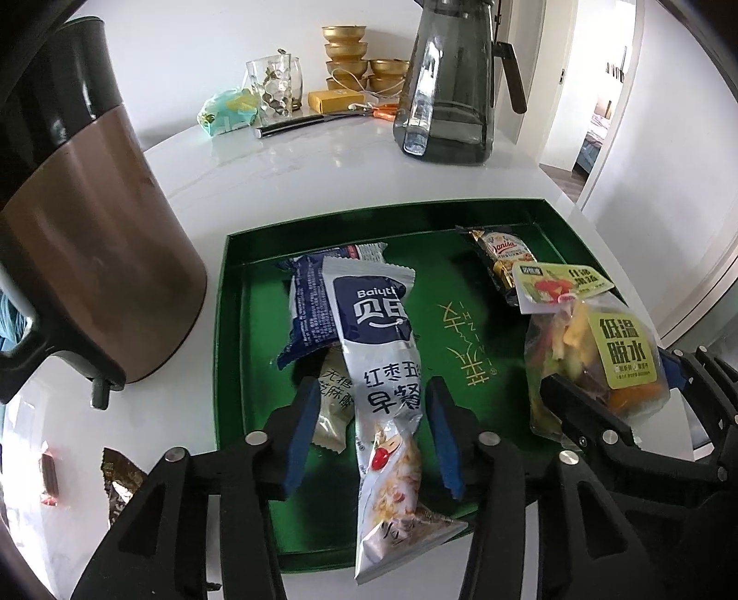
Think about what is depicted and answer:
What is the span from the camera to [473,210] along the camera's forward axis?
0.23 meters

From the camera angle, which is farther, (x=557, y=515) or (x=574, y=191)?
(x=574, y=191)

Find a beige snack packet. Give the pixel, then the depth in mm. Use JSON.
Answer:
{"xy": [333, 406], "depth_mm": 131}

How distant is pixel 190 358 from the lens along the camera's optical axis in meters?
0.17

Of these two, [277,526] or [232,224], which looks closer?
[277,526]

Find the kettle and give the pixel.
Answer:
(88, 259)

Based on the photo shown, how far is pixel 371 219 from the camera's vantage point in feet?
0.70

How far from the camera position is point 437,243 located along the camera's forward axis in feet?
0.75

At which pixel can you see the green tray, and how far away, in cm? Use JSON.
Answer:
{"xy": [231, 351], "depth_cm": 15.8}

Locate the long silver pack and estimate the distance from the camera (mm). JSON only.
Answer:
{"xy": [383, 369], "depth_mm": 114}

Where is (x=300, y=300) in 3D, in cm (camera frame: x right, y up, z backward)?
(-4.0, 0.7, -16.0)

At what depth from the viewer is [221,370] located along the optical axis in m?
0.14

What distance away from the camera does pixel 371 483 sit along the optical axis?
0.311ft

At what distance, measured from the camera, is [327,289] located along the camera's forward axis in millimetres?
146

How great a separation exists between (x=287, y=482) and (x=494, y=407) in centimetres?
13.2

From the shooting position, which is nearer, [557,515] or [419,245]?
[557,515]

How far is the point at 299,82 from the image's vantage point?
0.43 metres

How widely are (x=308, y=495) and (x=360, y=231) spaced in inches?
7.44

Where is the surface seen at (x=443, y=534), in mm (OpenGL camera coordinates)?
(28, -86, -82)

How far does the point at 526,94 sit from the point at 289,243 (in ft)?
7.07

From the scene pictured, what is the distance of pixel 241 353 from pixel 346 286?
88 mm
